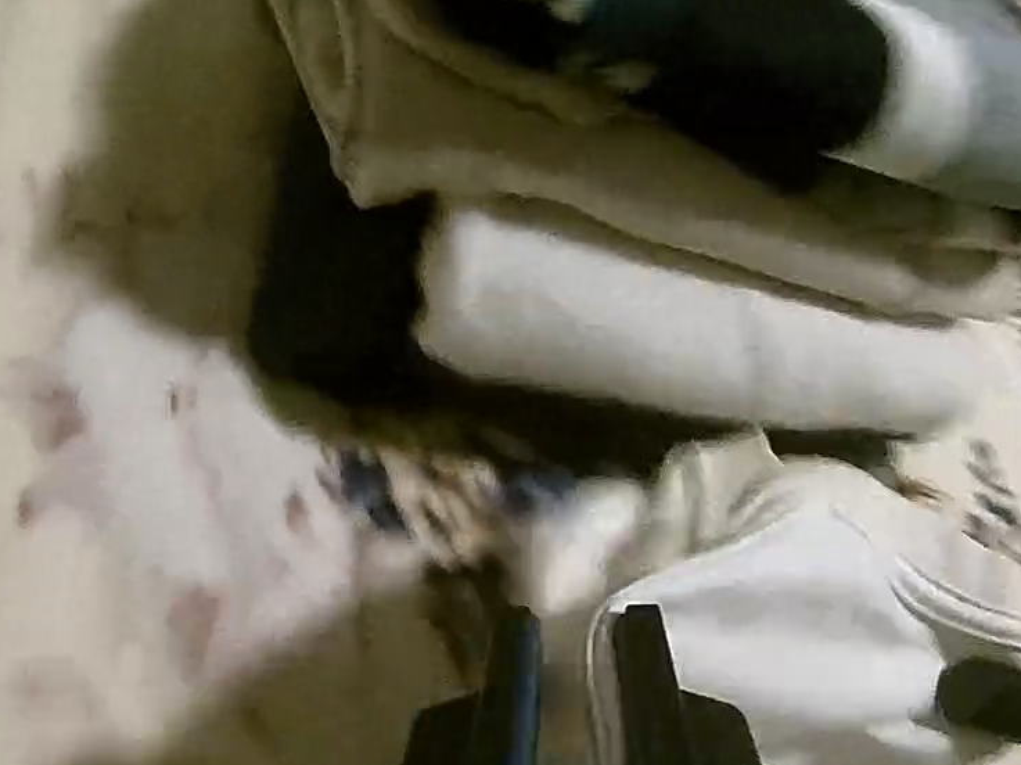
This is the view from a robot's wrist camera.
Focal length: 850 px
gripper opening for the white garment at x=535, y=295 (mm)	48
